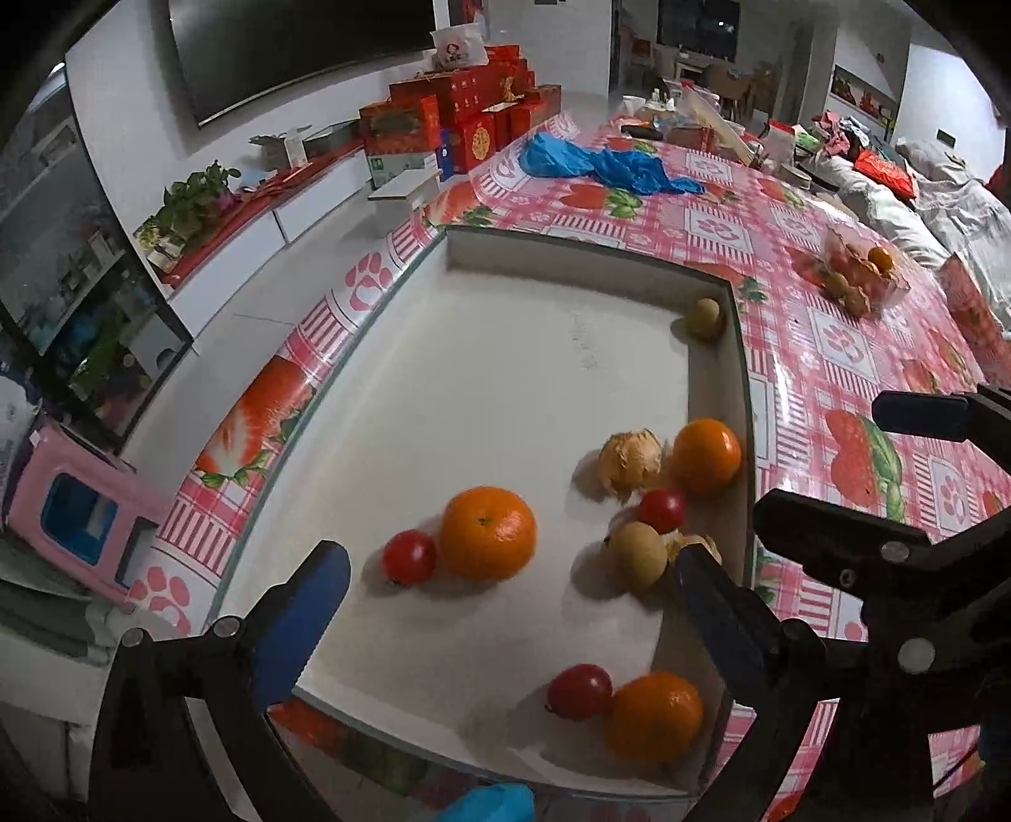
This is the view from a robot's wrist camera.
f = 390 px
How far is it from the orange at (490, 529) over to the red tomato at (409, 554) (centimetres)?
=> 3.7 cm.
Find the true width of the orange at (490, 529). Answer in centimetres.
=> 3.8 cm.
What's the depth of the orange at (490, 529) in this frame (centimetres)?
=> 14.2 cm.
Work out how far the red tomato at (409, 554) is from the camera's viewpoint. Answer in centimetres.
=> 15.0 cm.
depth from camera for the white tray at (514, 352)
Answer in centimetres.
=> 23.2 cm.
